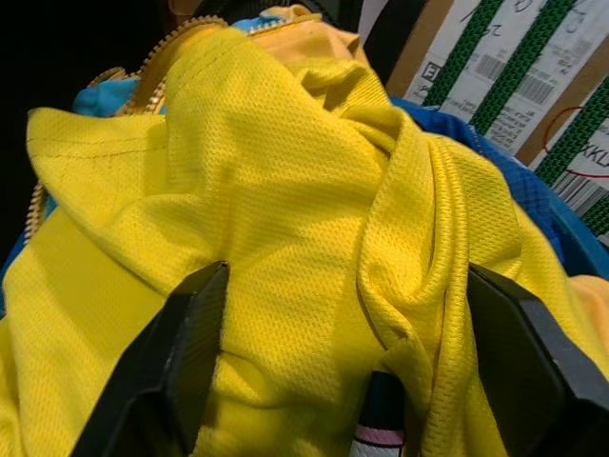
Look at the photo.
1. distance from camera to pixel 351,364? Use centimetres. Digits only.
9.0
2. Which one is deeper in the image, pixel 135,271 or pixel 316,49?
pixel 316,49
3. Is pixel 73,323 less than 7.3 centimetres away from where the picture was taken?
no
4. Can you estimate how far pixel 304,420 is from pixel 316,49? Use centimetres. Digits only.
14.3
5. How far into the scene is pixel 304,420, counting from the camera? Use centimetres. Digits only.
9.7
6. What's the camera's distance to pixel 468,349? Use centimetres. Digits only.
8.9
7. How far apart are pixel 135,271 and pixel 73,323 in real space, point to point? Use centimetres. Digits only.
3.1
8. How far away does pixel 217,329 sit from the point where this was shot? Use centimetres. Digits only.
9.7
